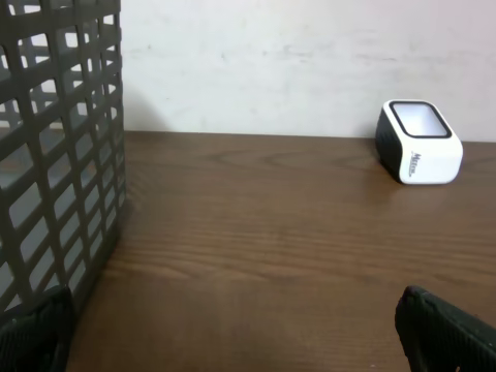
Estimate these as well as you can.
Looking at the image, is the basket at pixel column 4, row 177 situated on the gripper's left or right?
Left

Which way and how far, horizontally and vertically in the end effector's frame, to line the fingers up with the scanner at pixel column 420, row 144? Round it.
10 inches right, then 3 inches down

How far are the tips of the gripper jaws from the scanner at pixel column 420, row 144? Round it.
18 inches

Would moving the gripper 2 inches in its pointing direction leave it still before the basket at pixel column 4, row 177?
Yes

